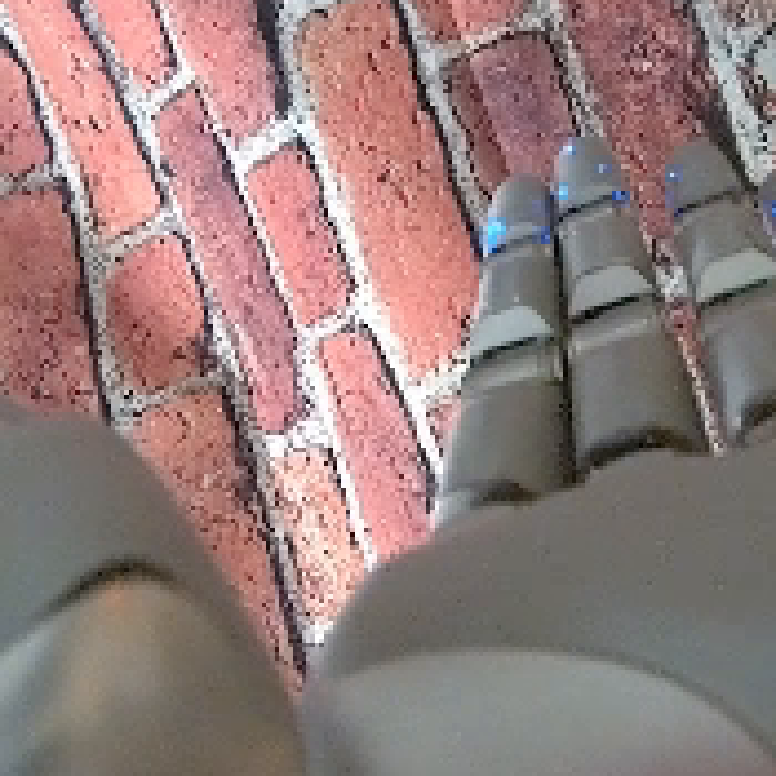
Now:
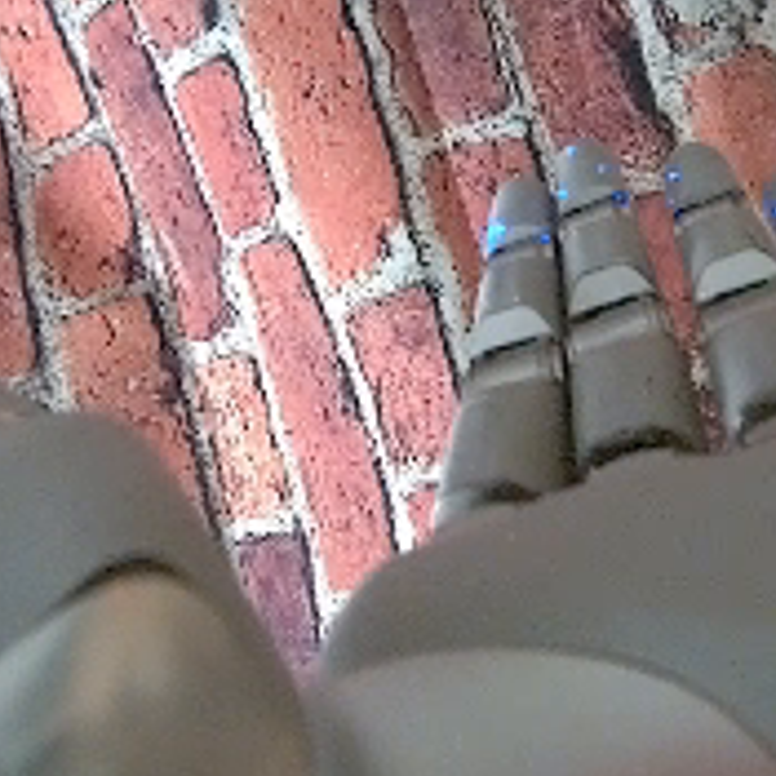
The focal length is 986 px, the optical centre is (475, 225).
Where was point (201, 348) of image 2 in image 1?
[276, 441]
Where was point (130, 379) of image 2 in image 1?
[205, 475]
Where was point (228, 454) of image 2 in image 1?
[305, 552]
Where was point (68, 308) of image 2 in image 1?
[141, 402]
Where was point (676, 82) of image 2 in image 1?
[768, 153]
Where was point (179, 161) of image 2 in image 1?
[251, 249]
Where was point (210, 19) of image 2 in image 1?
[282, 105]
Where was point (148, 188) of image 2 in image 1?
[220, 277]
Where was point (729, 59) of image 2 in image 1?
out of view
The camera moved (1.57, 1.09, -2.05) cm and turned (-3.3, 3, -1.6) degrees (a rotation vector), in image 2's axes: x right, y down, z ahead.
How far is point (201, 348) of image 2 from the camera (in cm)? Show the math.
Same point in image 1: (276, 441)
Lens distortion: small, but non-square pixels can throw off triangulation
Estimated depth ≈ 58.9 cm
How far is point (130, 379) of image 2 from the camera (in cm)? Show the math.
Same point in image 1: (205, 475)
Lens distortion: small, but non-square pixels can throw off triangulation
Estimated depth ≈ 58.7 cm
